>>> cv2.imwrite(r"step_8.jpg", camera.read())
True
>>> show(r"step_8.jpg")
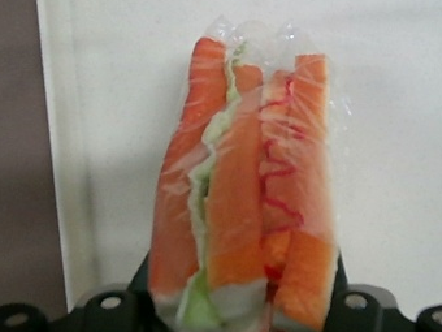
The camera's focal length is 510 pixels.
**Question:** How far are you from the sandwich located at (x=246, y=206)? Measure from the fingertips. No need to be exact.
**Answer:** 61 millimeters

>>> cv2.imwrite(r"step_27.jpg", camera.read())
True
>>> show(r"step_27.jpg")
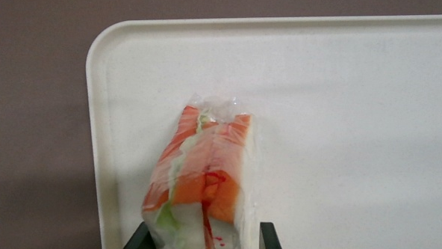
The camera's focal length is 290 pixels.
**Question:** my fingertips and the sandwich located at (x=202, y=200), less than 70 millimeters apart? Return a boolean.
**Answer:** true

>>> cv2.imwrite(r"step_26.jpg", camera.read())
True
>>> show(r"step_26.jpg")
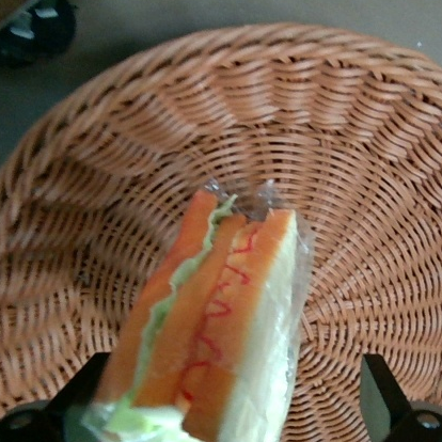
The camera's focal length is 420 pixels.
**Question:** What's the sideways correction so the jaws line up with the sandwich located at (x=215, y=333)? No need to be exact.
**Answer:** left: 6 millimeters

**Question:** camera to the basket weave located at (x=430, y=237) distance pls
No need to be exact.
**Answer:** 234 millimeters

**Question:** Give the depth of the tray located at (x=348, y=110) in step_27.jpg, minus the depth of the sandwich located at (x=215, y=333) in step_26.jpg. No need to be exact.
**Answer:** 105 millimeters

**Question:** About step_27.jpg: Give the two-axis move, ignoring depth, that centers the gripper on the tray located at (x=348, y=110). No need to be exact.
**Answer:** right: 109 millimeters; up: 67 millimeters

